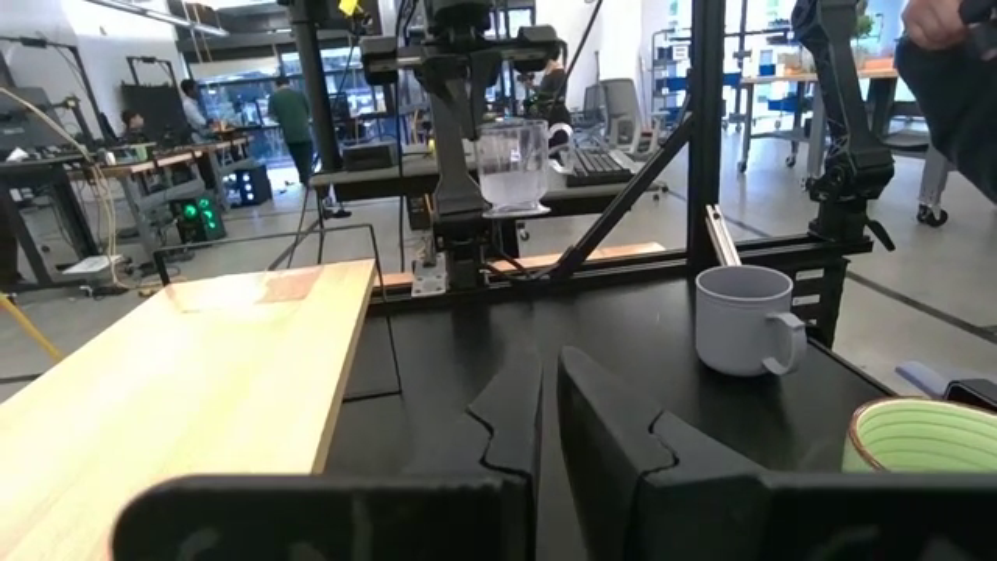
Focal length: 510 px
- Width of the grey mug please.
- I'd estimate 0.095 metres.
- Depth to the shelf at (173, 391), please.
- It's roughly 0.289 metres from the lens.
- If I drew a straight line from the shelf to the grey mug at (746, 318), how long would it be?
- approx 0.448 metres
